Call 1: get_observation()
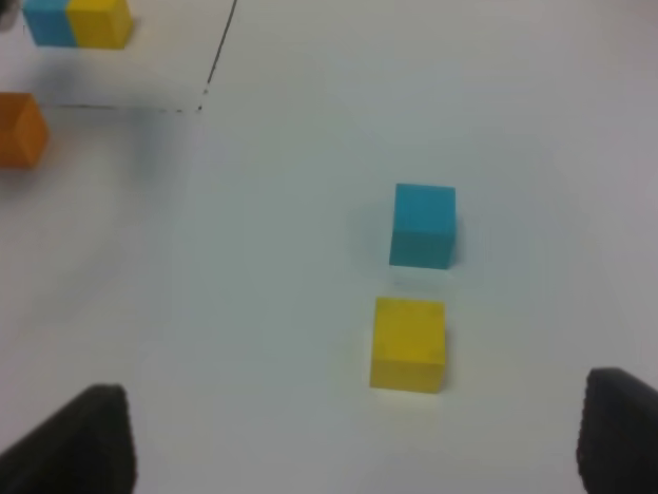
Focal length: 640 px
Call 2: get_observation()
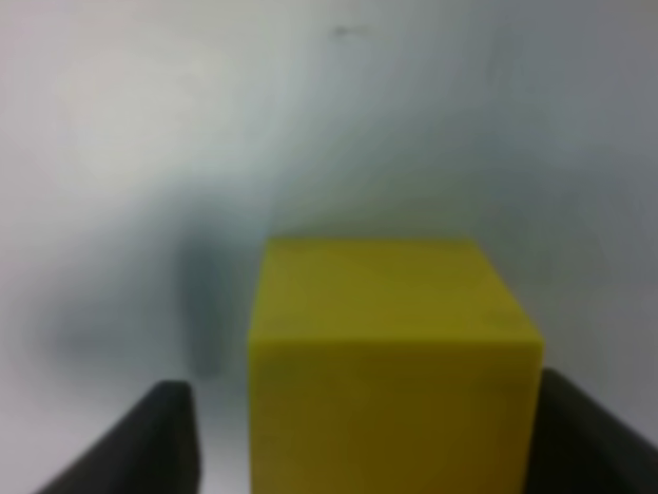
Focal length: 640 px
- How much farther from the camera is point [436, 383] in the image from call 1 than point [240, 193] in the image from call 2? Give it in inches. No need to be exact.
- 10in
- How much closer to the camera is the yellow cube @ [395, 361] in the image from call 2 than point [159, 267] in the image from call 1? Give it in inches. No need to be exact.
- 14in
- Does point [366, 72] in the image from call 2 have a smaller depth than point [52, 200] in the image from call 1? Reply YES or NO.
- YES
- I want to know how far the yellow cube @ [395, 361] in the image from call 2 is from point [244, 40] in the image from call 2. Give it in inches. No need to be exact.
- approximately 3in
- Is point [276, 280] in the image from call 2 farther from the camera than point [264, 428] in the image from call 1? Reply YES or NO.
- NO
